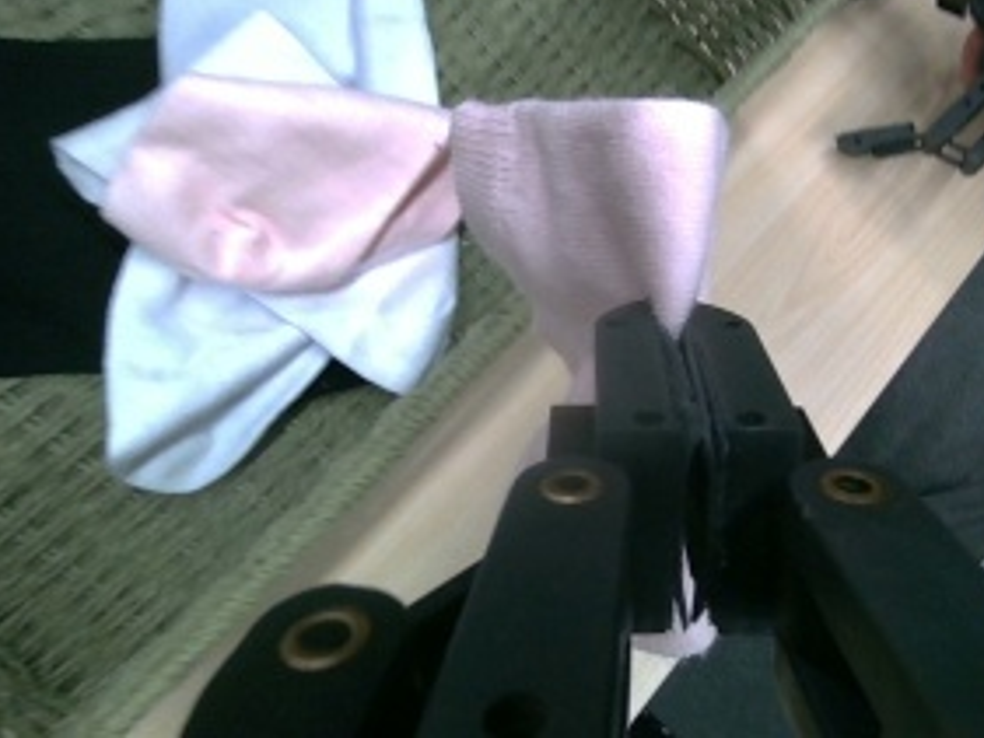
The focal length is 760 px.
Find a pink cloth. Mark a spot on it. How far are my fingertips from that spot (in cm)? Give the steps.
Where the fingertips would meet: at (660, 369), depth ≈ 11.4 cm
Pink cloth: at (281, 187), depth ≈ 26.0 cm
Ahead = object depth - fingertip depth = 26.0 - 11.4 = 14.6 cm
Right of the fingertips ≈ -11.7 cm
Down from the fingertips ≈ -5.3 cm
Distance = √(ahead² + right² + down²) = √(14.6² + (-11.7)² + (-5.3)²) = 19.4 cm
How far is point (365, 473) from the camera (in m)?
0.195
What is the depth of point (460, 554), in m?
0.316
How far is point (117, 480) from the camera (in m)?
0.269
